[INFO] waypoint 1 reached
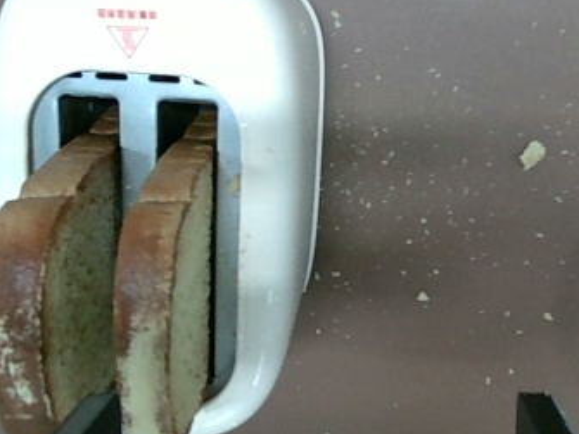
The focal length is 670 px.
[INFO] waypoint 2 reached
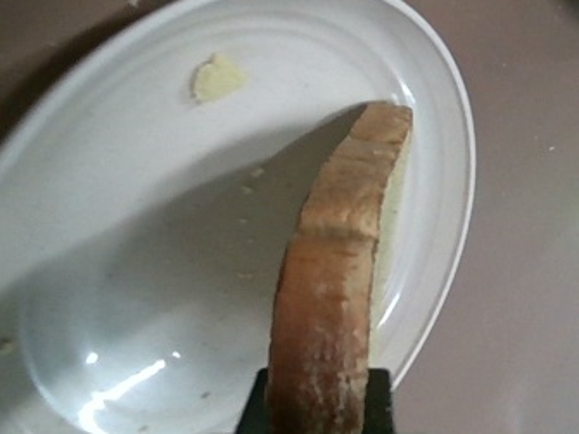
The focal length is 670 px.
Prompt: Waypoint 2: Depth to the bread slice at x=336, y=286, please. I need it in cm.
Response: 13.1 cm.

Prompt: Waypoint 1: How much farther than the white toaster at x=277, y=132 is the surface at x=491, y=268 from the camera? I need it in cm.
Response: 17.0 cm.

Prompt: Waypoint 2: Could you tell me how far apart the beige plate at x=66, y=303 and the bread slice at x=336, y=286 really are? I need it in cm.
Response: 8.6 cm.

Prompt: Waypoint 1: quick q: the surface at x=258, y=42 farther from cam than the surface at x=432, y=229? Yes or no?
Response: No.

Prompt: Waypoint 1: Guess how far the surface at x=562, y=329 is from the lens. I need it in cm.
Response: 46.1 cm.

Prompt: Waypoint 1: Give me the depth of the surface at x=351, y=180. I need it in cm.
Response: 44.6 cm.

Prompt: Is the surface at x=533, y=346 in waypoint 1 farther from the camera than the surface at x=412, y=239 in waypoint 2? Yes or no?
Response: Yes.

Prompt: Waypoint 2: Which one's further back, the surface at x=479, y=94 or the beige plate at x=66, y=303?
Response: The surface at x=479, y=94.

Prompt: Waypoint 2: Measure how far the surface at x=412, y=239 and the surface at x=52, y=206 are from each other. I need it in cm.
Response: 16.0 cm.

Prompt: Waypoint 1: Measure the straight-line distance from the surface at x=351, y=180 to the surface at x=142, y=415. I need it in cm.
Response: 24.2 cm.

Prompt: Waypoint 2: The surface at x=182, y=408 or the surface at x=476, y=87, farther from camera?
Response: The surface at x=476, y=87.

